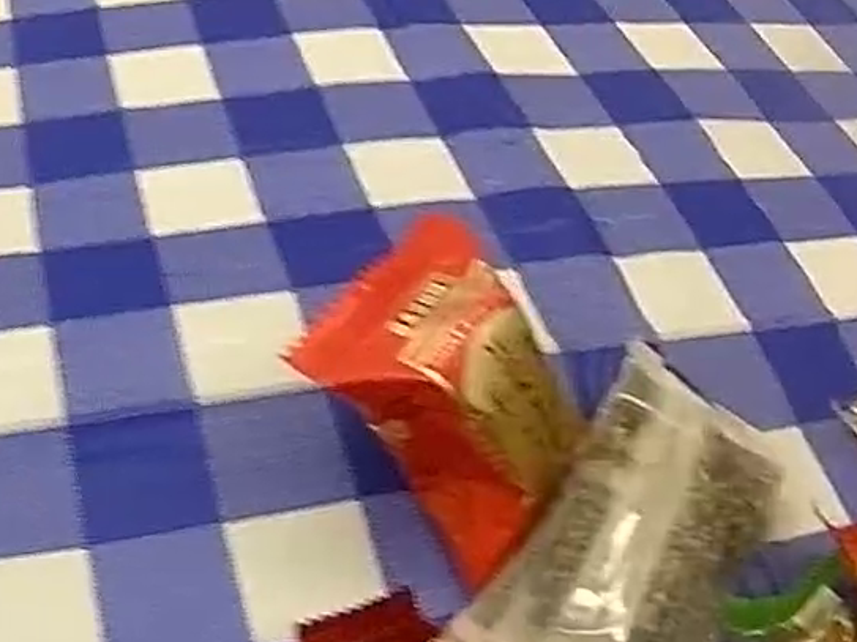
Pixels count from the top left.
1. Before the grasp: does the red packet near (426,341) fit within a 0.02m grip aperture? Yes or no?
no
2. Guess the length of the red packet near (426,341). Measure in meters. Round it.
about 0.06m
